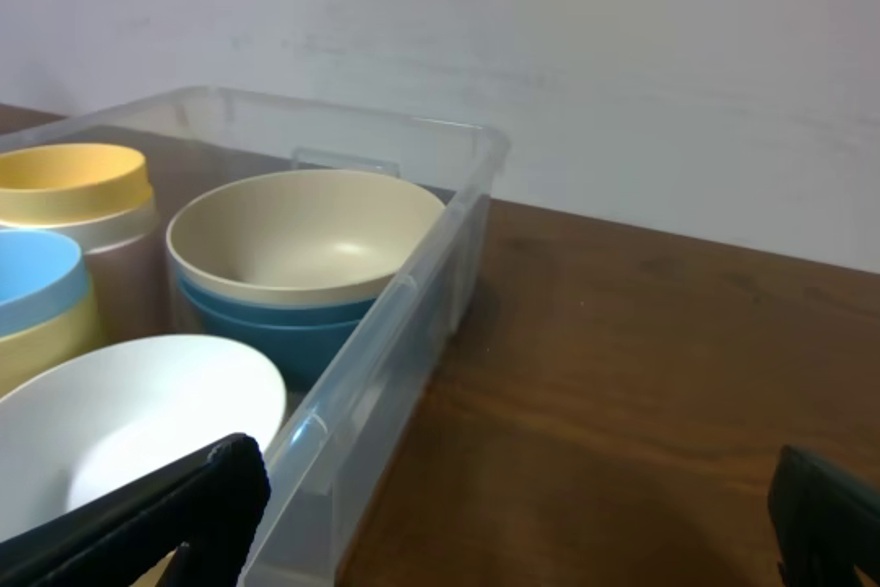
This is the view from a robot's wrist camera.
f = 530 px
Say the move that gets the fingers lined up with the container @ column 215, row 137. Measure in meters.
left 0.245 meters, up 0.007 meters
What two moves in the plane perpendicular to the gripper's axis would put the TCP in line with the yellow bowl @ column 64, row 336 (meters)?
left 0.212 meters, down 0.051 meters
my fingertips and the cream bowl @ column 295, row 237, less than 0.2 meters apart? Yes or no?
no
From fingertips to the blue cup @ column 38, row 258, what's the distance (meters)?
0.295 meters
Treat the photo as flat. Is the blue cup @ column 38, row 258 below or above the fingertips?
above
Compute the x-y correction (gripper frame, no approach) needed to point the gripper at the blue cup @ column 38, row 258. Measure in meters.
left 0.238 meters, down 0.023 meters
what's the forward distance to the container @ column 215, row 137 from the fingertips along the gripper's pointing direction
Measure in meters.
0.371 meters
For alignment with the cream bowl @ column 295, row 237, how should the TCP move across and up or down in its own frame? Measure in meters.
left 0.165 meters, down 0.058 meters
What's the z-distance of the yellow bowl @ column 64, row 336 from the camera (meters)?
0.248 meters
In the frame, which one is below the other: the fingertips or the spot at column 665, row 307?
the fingertips
